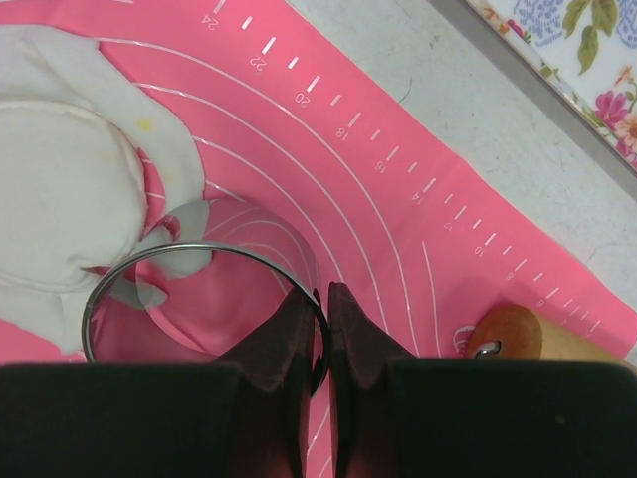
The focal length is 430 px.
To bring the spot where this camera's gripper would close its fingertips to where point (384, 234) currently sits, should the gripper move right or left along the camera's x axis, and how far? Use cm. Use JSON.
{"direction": "right", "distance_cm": 2.5}

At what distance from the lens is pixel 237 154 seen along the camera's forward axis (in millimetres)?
153

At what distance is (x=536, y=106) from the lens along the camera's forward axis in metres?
0.165

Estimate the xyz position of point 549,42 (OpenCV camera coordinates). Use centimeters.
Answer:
(8.6, -7.3, 15.6)

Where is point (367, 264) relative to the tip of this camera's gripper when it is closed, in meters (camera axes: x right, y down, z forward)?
(0.019, -0.008, 0.023)

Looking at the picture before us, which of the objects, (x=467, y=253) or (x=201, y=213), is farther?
(x=467, y=253)

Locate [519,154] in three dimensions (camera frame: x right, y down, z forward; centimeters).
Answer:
(8.0, -3.4, 17.0)

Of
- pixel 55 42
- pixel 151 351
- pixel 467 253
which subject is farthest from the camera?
pixel 467 253

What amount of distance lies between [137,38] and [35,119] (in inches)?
1.60

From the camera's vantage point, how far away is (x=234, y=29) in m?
0.142

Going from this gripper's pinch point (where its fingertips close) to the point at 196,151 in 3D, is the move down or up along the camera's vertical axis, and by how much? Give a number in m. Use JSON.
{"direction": "up", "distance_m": 0.048}

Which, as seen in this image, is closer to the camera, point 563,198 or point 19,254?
point 19,254

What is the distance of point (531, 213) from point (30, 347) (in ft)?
0.666

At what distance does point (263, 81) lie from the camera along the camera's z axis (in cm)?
14.8

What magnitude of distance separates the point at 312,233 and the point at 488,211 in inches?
2.86

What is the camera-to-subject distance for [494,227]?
0.177 metres

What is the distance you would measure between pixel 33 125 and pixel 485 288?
177 mm

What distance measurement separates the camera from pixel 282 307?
115mm

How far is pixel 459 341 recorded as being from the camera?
19.0cm

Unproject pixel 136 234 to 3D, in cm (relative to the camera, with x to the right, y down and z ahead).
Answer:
(-6.2, -0.2, 14.9)

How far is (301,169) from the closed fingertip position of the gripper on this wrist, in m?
0.045

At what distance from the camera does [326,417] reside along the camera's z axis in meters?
0.191

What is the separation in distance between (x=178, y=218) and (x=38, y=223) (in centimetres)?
4.5

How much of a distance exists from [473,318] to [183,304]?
0.121 metres

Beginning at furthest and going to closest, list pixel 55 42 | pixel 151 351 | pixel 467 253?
pixel 467 253
pixel 151 351
pixel 55 42

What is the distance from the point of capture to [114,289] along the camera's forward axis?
14.2 cm
